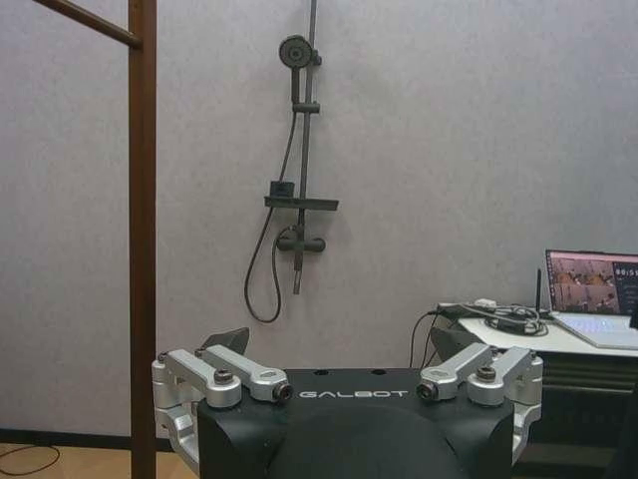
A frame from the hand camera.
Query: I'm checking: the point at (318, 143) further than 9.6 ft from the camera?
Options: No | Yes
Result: No
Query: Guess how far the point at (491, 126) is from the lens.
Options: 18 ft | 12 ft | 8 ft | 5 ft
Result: 5 ft
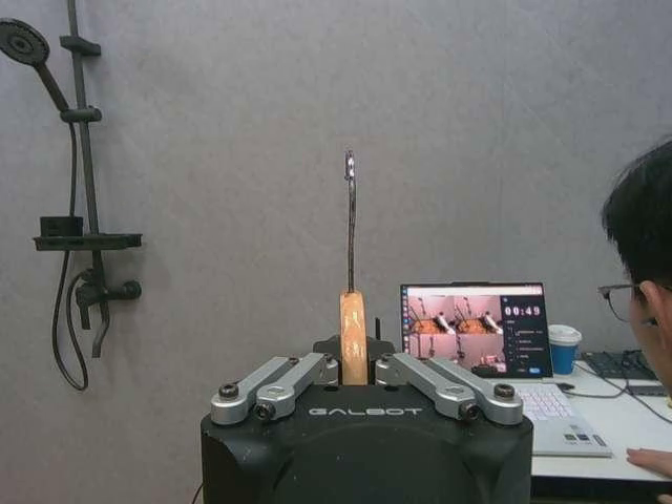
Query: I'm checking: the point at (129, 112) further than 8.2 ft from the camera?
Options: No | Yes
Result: No
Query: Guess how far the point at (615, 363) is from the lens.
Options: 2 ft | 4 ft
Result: 4 ft
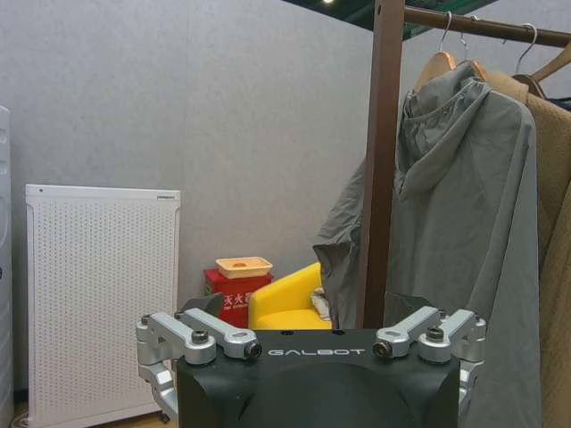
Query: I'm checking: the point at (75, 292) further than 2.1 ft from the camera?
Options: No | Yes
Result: Yes
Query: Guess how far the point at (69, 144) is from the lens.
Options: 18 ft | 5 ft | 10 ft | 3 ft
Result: 5 ft
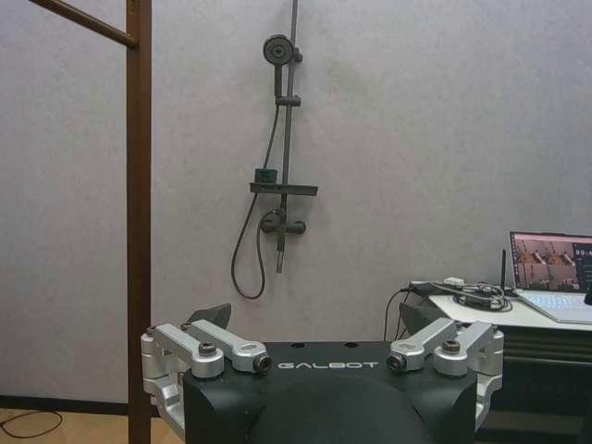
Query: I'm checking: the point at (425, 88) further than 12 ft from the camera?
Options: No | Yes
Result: No
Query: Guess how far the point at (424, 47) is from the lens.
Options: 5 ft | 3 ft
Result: 5 ft
